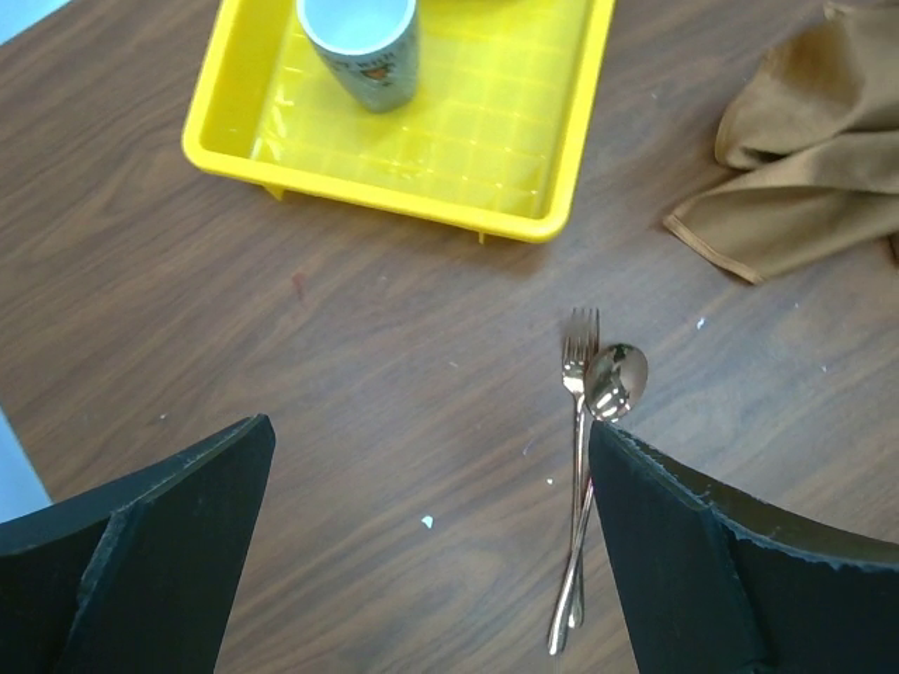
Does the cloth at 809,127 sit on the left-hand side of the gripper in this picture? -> no
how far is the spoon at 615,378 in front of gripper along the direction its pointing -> approx. 13.8 cm
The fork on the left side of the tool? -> no
